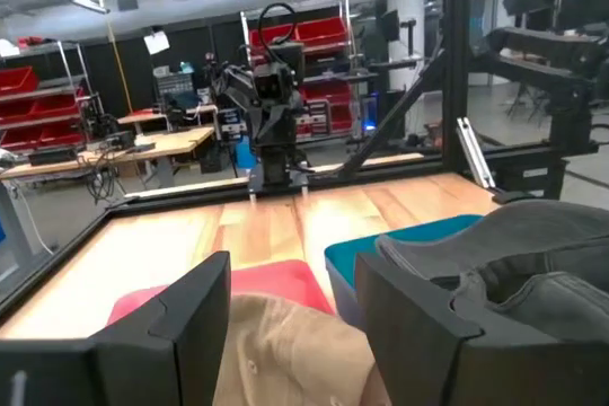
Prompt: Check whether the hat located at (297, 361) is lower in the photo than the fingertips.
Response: yes

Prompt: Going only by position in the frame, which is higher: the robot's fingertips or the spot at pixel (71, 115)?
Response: the spot at pixel (71, 115)

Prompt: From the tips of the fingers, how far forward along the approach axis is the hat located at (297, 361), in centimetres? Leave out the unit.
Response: 6.6

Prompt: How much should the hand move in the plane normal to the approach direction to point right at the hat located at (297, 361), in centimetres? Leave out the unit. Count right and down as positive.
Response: 1.0, 9.6

